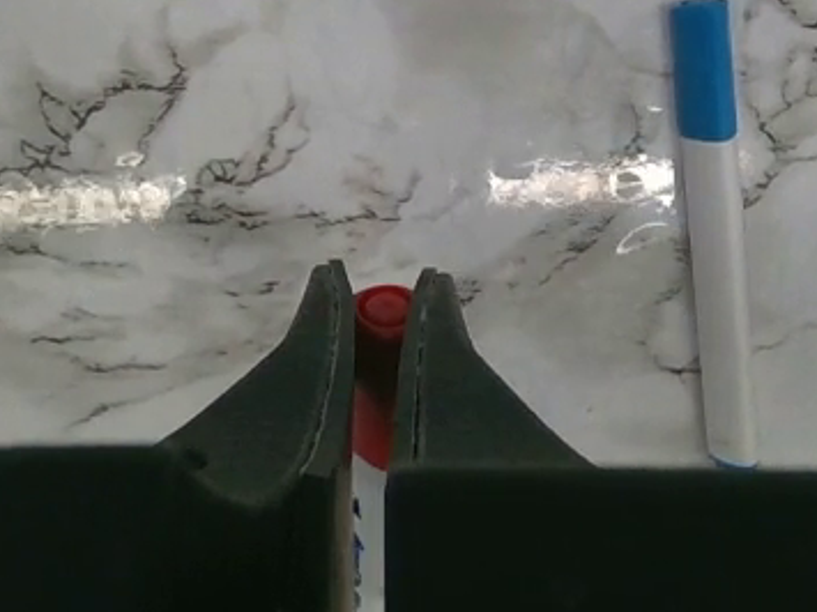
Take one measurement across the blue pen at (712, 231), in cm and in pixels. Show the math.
Real size ≈ 1.3 cm
Edge pixels: (687, 233), (742, 230)
Size in the image = √((742 - 687)² + (233 - 230)²) = 55 px
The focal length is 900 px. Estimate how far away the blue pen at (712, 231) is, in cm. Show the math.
Depth = focal length · real size / size in the image = 900 · 1.3 / 55 = 21.3 cm
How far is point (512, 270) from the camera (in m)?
0.213
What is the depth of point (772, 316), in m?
0.226
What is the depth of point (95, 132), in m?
0.191
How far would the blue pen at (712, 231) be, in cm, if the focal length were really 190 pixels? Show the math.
Depth = focal length · real size / size in the image = 190 · 1.3 / 55 = 4.5 cm
